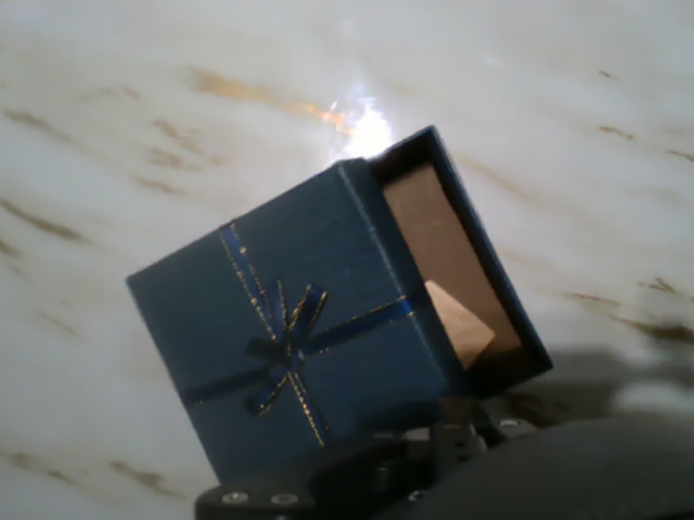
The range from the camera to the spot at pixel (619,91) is 40.7 cm.
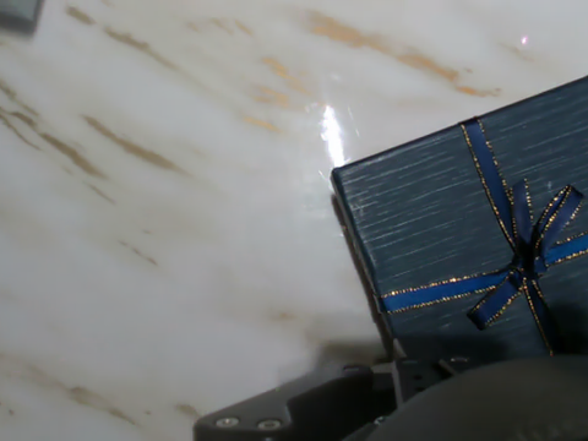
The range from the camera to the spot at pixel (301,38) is 36.0 cm.
